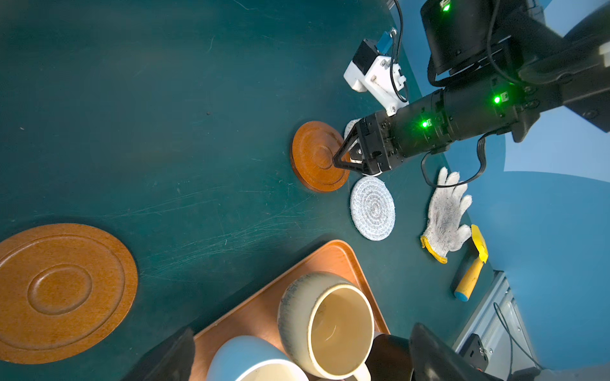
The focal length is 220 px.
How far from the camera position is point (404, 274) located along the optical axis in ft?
1.298

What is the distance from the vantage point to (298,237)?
30.5 centimetres

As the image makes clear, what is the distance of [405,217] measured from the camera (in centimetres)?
42.8

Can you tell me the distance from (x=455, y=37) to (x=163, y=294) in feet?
1.162

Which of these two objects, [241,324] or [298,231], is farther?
[298,231]

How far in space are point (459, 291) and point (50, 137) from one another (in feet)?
2.140

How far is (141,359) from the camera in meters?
0.195

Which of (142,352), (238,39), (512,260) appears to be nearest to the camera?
(142,352)

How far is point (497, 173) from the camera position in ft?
1.693

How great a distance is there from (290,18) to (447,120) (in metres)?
0.310

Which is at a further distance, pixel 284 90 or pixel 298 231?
pixel 284 90

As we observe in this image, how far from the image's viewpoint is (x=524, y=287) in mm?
546

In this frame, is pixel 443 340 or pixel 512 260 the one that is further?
pixel 512 260

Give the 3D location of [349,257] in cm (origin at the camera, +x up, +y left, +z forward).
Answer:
(-10.1, -7.1, 33.5)

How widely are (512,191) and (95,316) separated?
2.456ft

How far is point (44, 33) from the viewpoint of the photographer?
0.726 ft

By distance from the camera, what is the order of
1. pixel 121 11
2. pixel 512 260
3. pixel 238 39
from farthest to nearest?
pixel 512 260 → pixel 238 39 → pixel 121 11

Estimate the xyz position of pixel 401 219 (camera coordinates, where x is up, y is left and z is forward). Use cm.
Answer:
(-5.5, -18.9, 42.2)

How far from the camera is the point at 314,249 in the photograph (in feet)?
1.031

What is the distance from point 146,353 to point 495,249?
2.479 feet

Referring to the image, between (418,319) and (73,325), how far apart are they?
1.575 ft

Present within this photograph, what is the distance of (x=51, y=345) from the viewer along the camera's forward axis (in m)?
0.167

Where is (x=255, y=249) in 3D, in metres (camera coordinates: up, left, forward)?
(-0.072, 0.064, 0.272)
